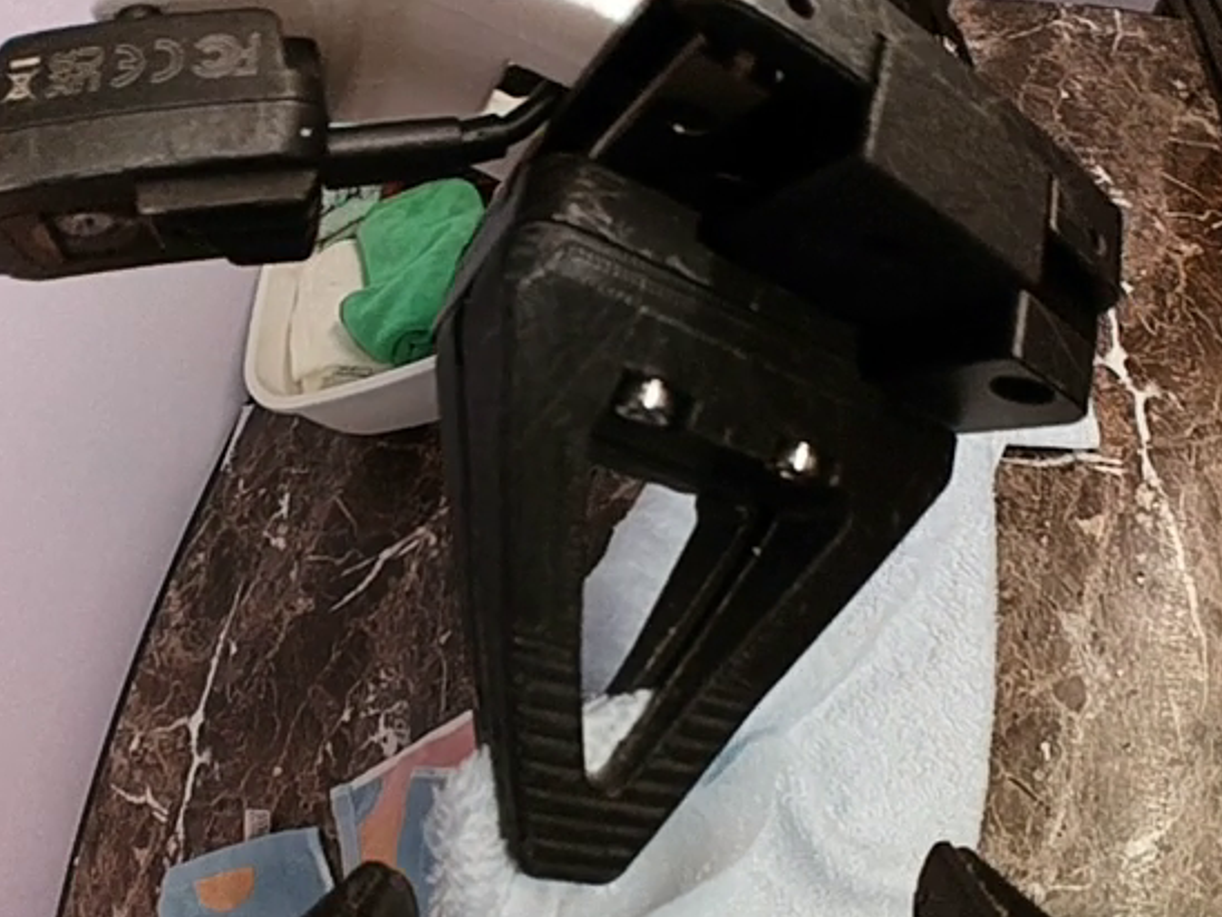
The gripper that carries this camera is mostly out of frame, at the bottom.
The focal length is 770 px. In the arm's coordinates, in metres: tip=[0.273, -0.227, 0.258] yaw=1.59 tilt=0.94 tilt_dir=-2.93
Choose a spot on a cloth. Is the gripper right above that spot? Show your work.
Cloth: at (761, 911)
Where the gripper would land: (808, 879)
Gap right in the image ≈ -0.021 m
Gap up in the image ≈ -0.014 m
Image right, in the arm's axes = (cos(yaw), sin(yaw)) = (cos(1.59), sin(1.59)) = (-0.019, 1.000)
Image up, in the arm's axes = (-sin(yaw), cos(yaw)) = (-1.000, -0.019)
Move = gap right × image right + gap up × image up = -0.021 × (-0.019, 1.000) + (-0.014) × (-1.000, -0.019) = (0.014, -0.021) m
New position = tip + move = (0.273, -0.227) + (0.014, -0.021) = (0.287, -0.248) m
Length of the move = √(0.014² + (-0.021)²) = 0.025 m
Lined up (within 0.02 m)? 0.025 ≥ 0.02, so no
